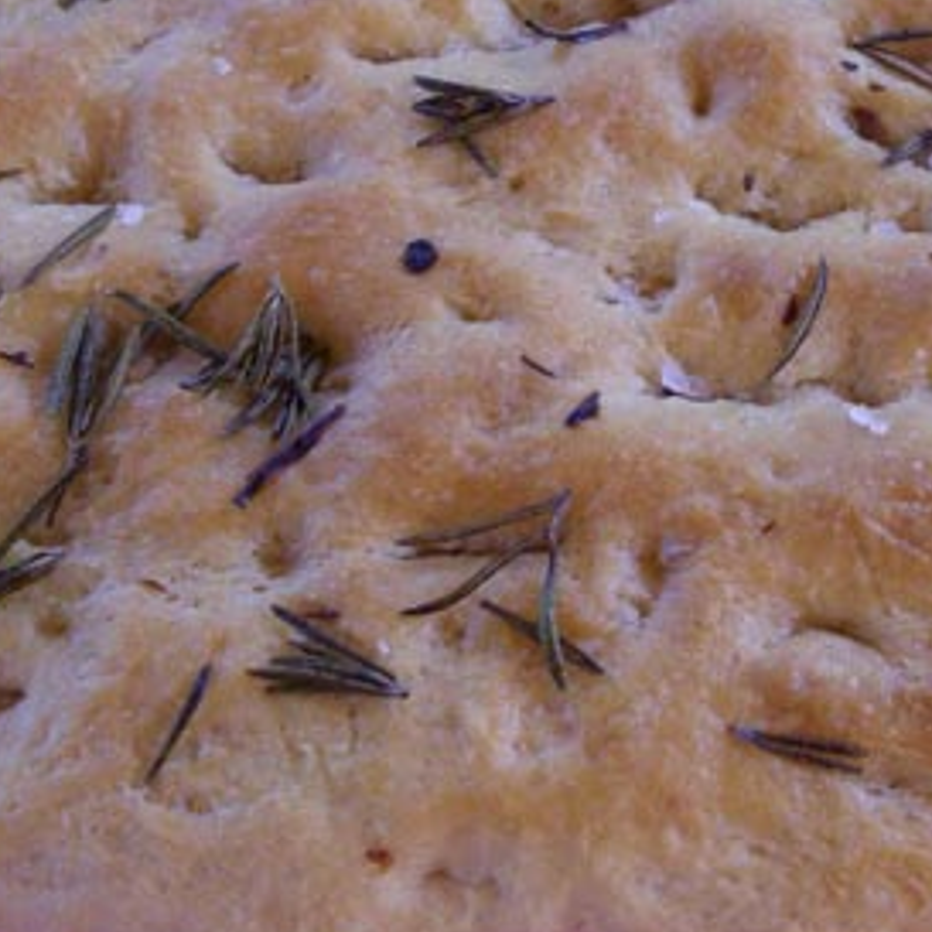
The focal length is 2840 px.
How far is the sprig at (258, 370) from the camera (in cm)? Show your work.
Edge pixels: (278, 281), (190, 389)
Physical size: about 1.7 cm
Size in pixels = sqrt((278 - 190)^2 + (389 - 281)^2) = 139 px
Distance from the camera = focal length * physical size / size in pixels = 2840 * 1.7 / 139 = 34.7 cm
